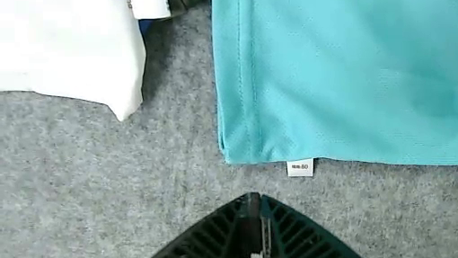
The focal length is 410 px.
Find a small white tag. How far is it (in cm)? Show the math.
Position in the image: (148, 3)
Endpoints: (129, 3), (167, 0)
Size in the image = √((167 - 129)² + (3 - 0)²) = 38 px
Physical size ≈ 1.6 cm
Distance = focal length · physical size / size in the image = 410 · 1.6 / 38 = 17.3 cm
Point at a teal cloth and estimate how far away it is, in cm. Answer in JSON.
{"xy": [374, 44], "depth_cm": 20.5}
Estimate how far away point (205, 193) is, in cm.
22.7
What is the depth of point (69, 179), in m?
0.228
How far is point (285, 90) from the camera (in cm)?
21.1
